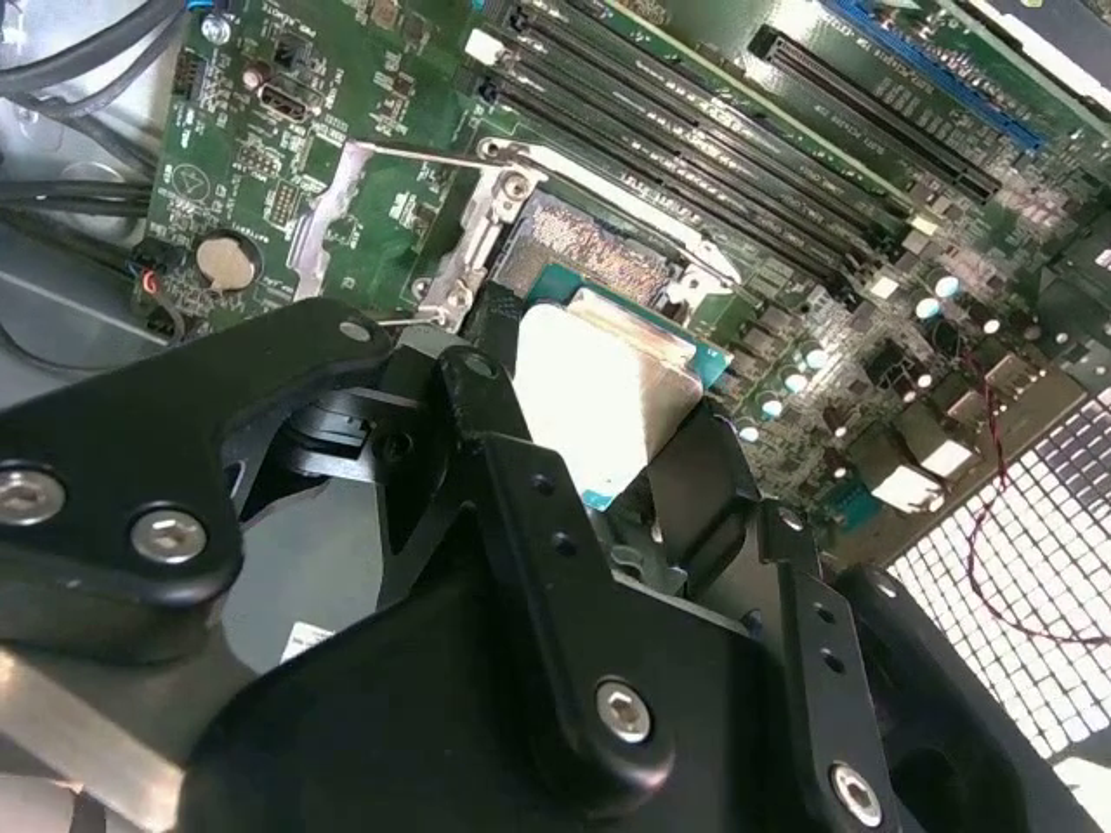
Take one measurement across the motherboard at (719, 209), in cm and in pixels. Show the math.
Actual span ~ 29.9 cm
Edges: (185, 50), (1035, 304)
Apparent span = sqrt((1035 - 185)**2 + (304 - 50)**2) = 887 px
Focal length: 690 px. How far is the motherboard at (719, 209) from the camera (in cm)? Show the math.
Distance from the camera = focal length * actual span / apparent span = 690 * 29.9 / 887 = 23.3 cm
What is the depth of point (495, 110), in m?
0.22
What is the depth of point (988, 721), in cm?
9.1
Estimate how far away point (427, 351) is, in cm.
12.0
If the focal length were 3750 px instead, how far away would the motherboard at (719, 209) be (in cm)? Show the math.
Distance from the camera = focal length * actual span / apparent span = 3750 * 29.9 / 887 = 126.4 cm
